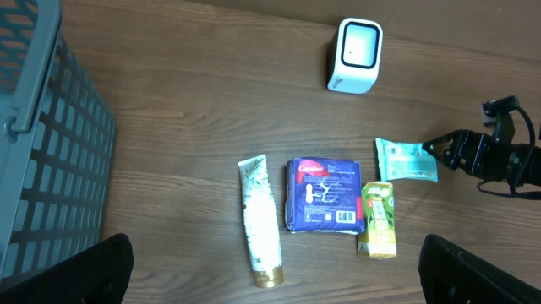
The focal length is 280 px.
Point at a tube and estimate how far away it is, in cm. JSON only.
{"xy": [258, 201], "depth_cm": 44.8}
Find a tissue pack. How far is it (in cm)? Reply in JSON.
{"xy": [324, 202], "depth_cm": 45.7}
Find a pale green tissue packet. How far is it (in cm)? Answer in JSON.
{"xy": [407, 161], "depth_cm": 55.6}
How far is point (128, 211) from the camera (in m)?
0.460
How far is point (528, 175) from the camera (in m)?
0.388
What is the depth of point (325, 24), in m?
0.618
